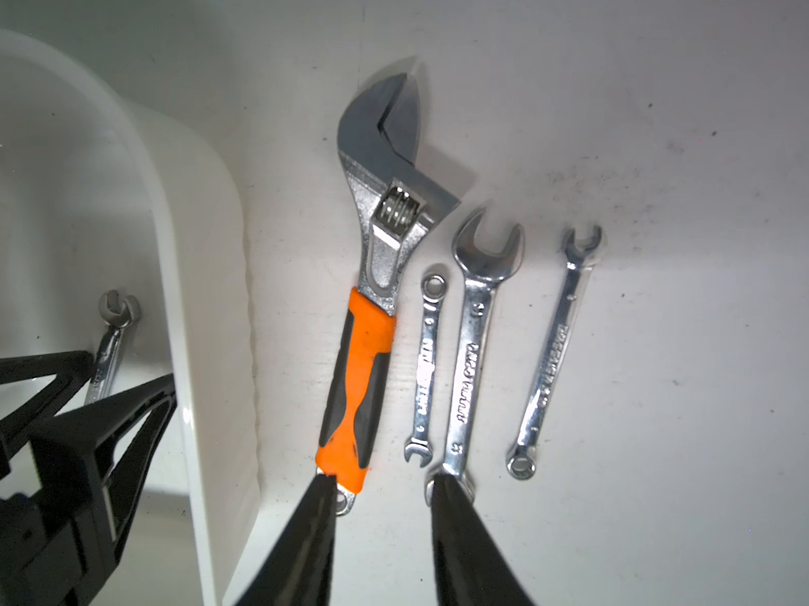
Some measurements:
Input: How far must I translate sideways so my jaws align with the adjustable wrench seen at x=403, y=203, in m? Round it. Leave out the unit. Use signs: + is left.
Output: -0.01
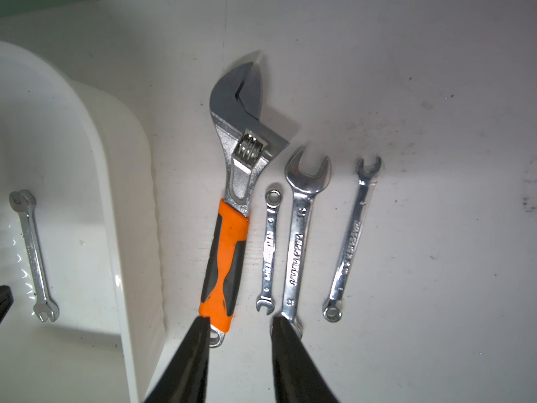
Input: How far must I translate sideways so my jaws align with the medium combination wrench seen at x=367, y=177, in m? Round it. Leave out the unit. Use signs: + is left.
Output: -0.09
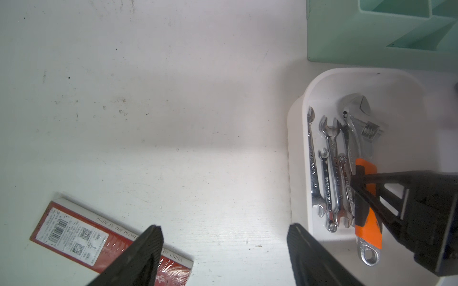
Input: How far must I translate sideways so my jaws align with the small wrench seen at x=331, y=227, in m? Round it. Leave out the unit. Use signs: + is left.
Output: -0.15
